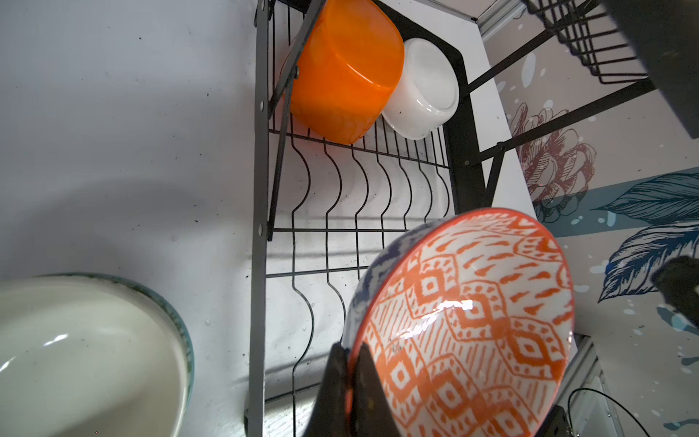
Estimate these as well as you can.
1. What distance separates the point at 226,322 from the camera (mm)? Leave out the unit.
207
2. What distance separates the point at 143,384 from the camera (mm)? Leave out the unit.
159
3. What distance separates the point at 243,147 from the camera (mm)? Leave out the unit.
241
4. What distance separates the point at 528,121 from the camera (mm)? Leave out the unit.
576
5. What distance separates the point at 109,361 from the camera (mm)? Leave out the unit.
157
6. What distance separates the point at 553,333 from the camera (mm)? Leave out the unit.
121
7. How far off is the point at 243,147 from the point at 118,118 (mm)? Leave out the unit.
93
